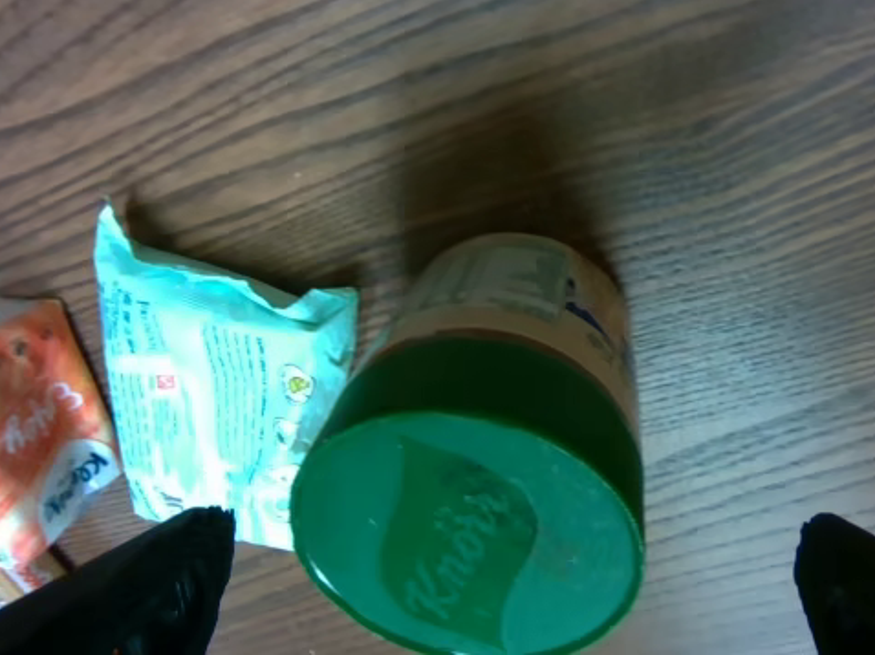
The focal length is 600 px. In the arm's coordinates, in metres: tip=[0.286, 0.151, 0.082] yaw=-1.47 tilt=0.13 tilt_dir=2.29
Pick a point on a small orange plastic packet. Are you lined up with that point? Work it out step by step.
Small orange plastic packet: pixel (28, 452)
Spot straight below the gripper: (519, 512)
Error right in the picture ≈ -0.163 m
Error up in the picture ≈ -0.051 m, after correcting for the viewing angle (in raw pixels, the point is above the landing spot)
Picture right, in the arm's axes = (cos(yaw), sin(yaw)) = (cos(-1.47), sin(-1.47)) = (0.101, -0.995)
Picture up, in the arm's axes = (-sin(yaw), cos(yaw)) = (0.995, 0.101)
Move = error right × picture right + error up × picture up = -0.163 × (0.101, -0.995) + (-0.051) × (0.995, 0.101) = (-0.067, 0.157) m
Goal = tip + move = (0.286, 0.151) + (-0.067, 0.157) = (0.219, 0.308) m
Length of the move = √((-0.067)² + 0.157²) = 0.171 m
Lined up (within 0.02 m)? 0.171 ≥ 0.02, so no
